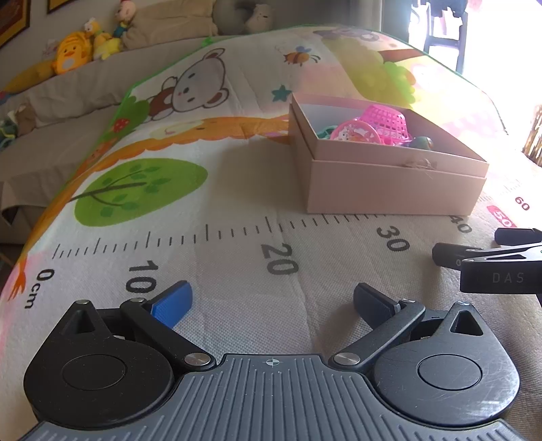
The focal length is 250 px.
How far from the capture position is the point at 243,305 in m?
0.147

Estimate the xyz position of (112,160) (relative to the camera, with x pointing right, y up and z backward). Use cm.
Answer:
(-23.5, 9.3, -31.2)

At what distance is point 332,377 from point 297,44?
2.126 feet

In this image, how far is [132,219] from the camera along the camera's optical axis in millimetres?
209

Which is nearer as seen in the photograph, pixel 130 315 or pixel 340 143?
pixel 130 315

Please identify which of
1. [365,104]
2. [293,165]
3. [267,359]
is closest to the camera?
[267,359]

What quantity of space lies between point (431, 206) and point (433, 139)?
11.9cm

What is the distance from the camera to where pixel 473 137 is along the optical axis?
1.189 feet

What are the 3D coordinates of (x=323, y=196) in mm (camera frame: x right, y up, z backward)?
(43, 22, -206)

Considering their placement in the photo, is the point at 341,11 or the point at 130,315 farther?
the point at 341,11

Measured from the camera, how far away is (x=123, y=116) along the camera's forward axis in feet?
1.993

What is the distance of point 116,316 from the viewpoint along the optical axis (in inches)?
3.29

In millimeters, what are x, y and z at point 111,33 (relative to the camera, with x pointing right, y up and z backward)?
(-851, 1013, -853)

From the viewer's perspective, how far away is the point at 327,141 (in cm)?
17.7

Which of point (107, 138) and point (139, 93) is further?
point (139, 93)

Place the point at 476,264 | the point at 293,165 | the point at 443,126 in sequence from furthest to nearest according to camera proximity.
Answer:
1. the point at 443,126
2. the point at 293,165
3. the point at 476,264

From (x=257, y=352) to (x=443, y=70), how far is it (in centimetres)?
67.2

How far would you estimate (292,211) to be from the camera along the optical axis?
222mm

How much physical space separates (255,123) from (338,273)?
33.2 centimetres

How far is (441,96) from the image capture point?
410 millimetres

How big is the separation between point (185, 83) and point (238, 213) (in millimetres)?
570

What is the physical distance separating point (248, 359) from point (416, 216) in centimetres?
22.1

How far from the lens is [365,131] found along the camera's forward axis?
0.743 ft
